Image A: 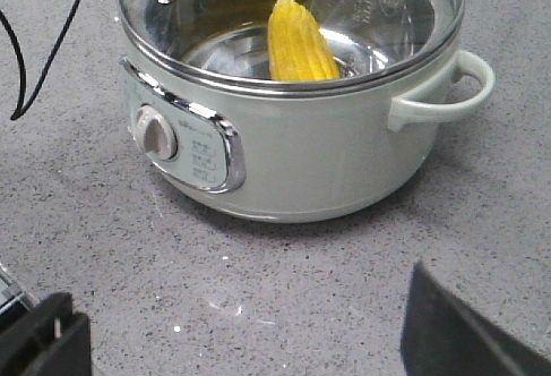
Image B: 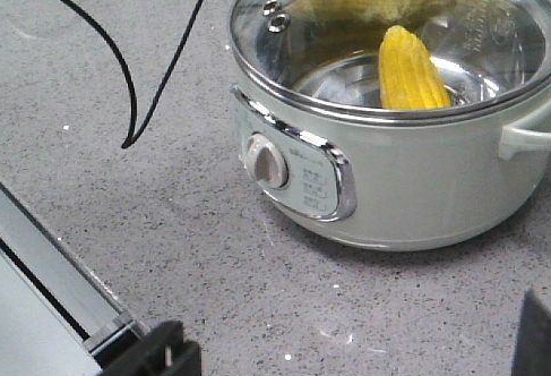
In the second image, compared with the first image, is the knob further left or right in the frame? right
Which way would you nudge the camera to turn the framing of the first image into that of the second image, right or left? left
